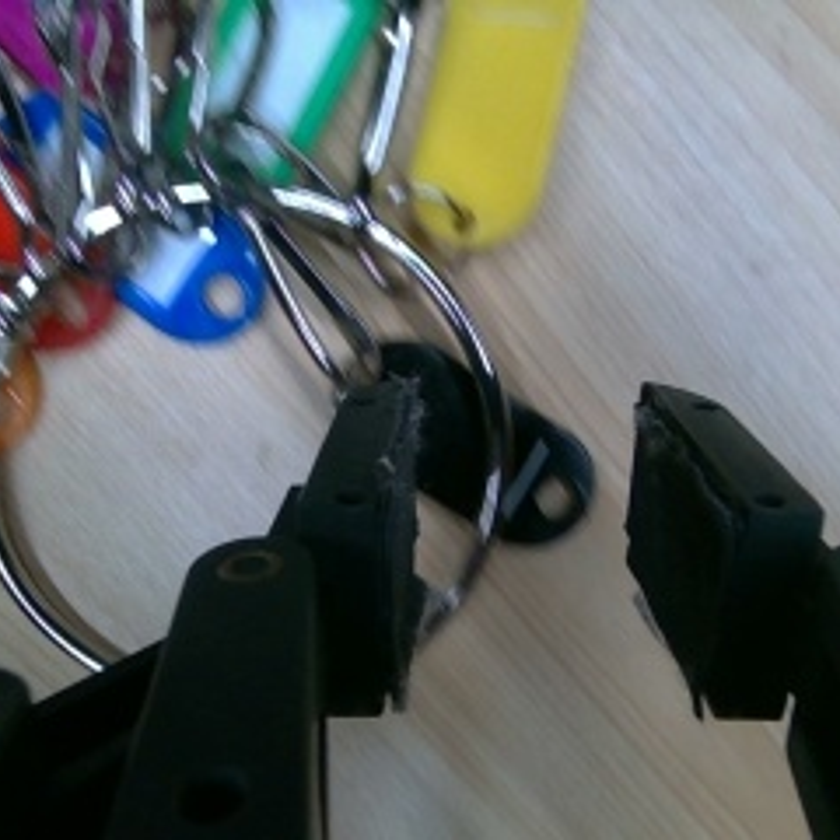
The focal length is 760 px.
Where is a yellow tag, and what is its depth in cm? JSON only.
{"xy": [509, 40], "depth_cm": 11.5}
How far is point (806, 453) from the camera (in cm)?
13.7
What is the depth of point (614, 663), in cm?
13.9
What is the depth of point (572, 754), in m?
0.14
